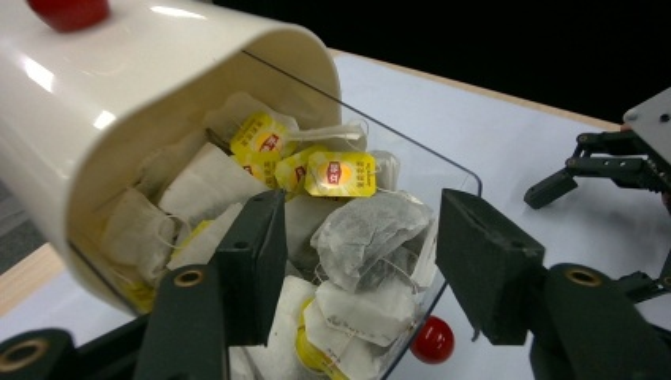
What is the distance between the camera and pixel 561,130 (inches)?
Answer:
Roughly 15.0 inches
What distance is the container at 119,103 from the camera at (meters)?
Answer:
Roughly 0.096 meters
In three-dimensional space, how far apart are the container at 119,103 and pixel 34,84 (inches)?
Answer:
Roughly 1.7 inches
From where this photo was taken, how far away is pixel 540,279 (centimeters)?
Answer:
Roughly 7.2 centimeters
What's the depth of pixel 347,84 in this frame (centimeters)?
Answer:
Roughly 47.5 centimeters
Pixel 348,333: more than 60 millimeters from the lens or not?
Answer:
Yes
